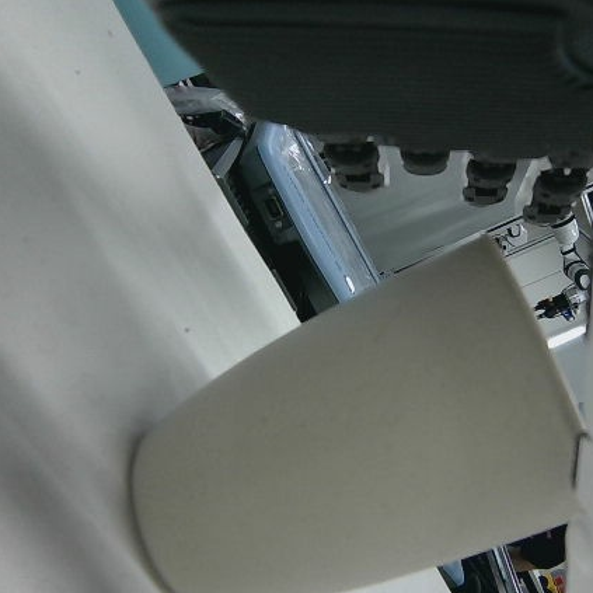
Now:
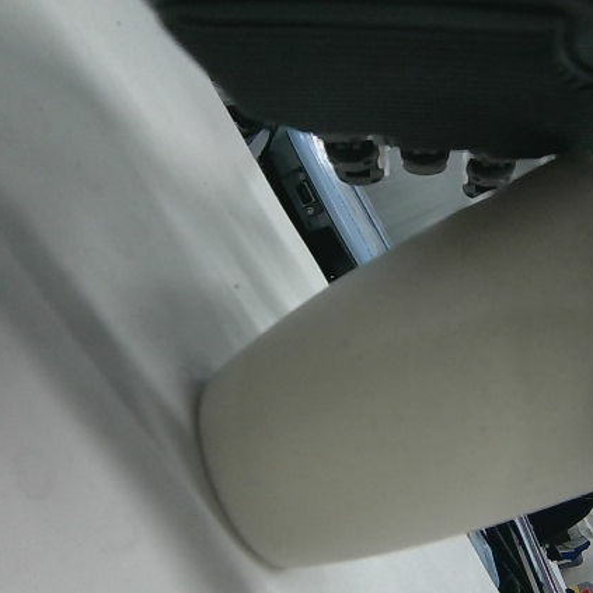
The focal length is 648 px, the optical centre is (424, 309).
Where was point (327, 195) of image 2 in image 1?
[294, 208]
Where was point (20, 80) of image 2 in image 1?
out of view
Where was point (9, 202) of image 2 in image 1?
out of view
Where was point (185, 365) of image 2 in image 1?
[124, 424]
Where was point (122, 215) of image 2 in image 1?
[66, 280]
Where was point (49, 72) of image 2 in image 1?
out of view
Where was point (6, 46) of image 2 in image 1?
out of view
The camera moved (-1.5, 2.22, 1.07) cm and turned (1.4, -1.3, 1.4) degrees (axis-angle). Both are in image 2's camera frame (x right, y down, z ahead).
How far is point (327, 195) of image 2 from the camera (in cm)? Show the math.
Same point in image 1: (294, 208)
Lens distortion: small
Without the rotation = (294, 208) rotated by (-1.4, 1.3, -1.4) degrees = (307, 228)
Shift in y = 228 − 195 = 33 px
Pixels from centre = 228 − 309 = -81 px
Depth = (focal length × move down − pixels from centre × move ahead) / shift = (648 × 2.22 − (-81) × 1.07) / 33 = (1438.56 − (-86.67)) / 33 = 1525.23 / 33 = 46.2 cm
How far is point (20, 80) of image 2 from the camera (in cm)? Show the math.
Same point in image 1: out of view, so can't triangulate
Depth ≈ 14.3 cm
